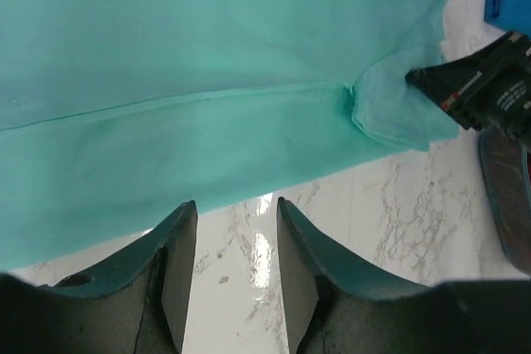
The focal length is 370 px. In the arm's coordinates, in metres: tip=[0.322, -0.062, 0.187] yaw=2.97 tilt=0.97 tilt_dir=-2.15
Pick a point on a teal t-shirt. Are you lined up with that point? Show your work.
Teal t-shirt: at (103, 95)
Spot straight below the gripper: (127, 182)
Offset right in the image ≈ -0.019 m
Offset up in the image ≈ 0.069 m
Image right, in the arm's axes = (cos(yaw), sin(yaw)) = (cos(2.97), sin(2.97)) = (-0.985, 0.171)
Image up, in the arm's axes = (-sin(yaw), cos(yaw)) = (-0.171, -0.985)
Move = offset right × image right + offset up × image up = -0.019 × (-0.985, 0.171) + 0.069 × (-0.171, -0.985) = (0.007, -0.071) m
New position = tip + move = (0.322, -0.062) + (0.007, -0.071) = (0.329, -0.133) m
Length of the move = √(0.007² + (-0.071)²) = 0.071 m
Lined up (within 0.02 m)? 0.071 ≥ 0.02, so no
